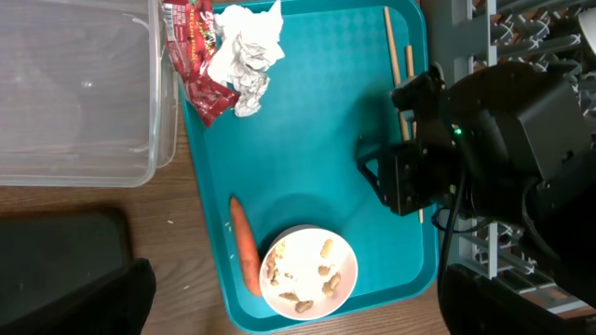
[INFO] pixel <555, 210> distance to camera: 18.7 centimeters.
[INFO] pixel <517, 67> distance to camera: 19.0 centimeters.
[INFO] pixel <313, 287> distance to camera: 39.3 centimeters.
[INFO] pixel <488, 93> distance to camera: 18.9 centimeters.
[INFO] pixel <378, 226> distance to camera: 41.9 centimeters.
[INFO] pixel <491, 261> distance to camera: 34.2 centimeters.
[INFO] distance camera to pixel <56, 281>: 35.6 centimeters.
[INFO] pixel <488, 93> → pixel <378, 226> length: 26.4 centimeters.
